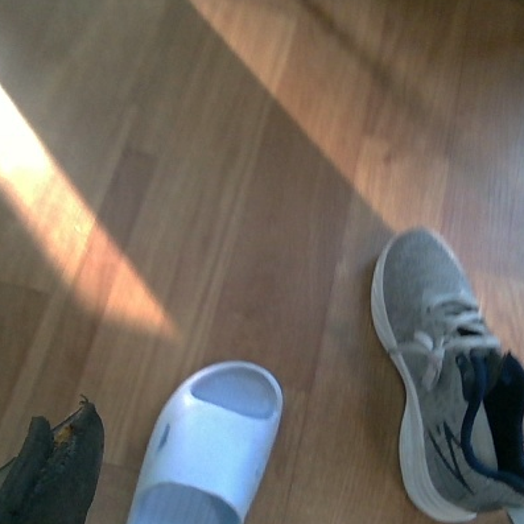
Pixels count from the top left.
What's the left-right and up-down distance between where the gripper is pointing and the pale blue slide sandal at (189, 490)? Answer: About 7.2 cm to the left and 28.4 cm down.
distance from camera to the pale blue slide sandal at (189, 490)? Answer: Somewhere near 44.6 cm.
